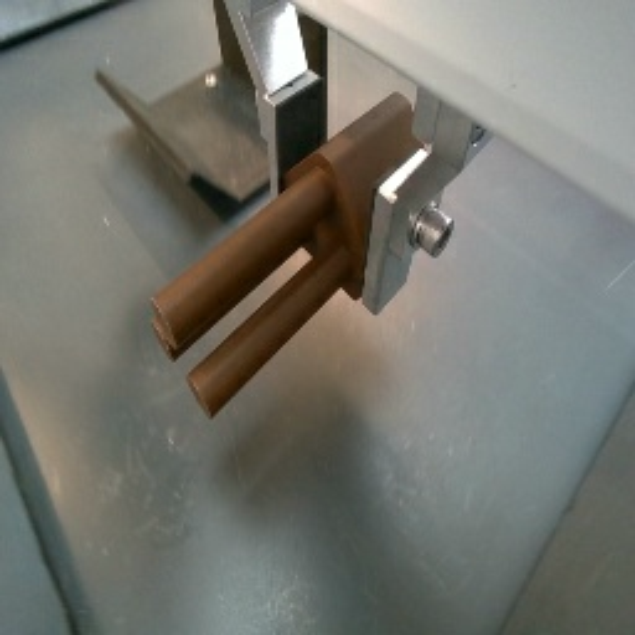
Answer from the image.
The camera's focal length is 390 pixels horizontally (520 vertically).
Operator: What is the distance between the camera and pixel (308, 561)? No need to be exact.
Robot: 15 cm
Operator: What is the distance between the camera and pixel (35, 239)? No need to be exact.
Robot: 24 cm
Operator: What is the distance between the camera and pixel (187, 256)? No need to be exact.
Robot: 23 cm
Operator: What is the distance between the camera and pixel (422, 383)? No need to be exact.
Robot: 19 cm
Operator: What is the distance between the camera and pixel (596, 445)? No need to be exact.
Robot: 17 cm
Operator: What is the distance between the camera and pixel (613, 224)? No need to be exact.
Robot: 23 cm
